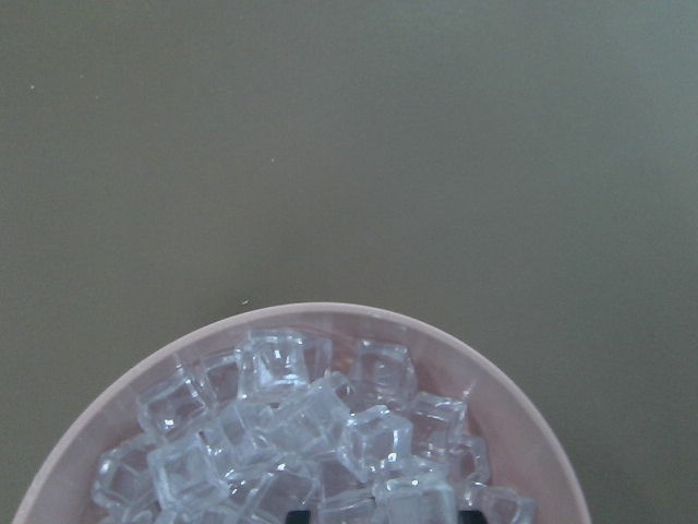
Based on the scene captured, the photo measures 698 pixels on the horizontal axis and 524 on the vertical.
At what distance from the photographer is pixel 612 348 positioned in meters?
0.298

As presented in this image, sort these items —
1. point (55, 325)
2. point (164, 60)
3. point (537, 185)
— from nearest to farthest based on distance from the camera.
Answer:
point (55, 325)
point (164, 60)
point (537, 185)

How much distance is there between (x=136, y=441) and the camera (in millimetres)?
187

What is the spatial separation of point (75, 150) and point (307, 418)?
0.192 metres

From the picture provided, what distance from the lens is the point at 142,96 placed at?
0.279 metres

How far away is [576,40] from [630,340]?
0.631ft

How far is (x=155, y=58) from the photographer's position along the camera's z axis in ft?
0.930

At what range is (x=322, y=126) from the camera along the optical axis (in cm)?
29.2

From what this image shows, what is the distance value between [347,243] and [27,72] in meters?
0.195

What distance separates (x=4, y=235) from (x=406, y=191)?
213 mm

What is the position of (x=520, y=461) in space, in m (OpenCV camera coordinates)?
(0.069, 0.079, 0.204)

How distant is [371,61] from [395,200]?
8.6 centimetres

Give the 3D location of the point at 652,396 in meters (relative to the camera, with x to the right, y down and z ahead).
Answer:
(0.178, 0.078, 0.298)

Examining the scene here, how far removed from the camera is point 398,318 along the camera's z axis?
7.26 inches

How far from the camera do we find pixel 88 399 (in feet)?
0.825

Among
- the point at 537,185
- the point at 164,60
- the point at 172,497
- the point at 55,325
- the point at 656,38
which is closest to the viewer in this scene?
the point at 172,497

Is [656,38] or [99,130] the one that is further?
[656,38]

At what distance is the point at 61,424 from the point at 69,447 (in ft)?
0.329

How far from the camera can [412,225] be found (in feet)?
0.956

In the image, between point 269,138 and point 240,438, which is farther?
point 269,138

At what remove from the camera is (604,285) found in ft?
0.997

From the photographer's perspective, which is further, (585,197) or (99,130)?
(585,197)

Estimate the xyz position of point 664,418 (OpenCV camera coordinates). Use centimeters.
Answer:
(18.5, 9.0, 29.7)
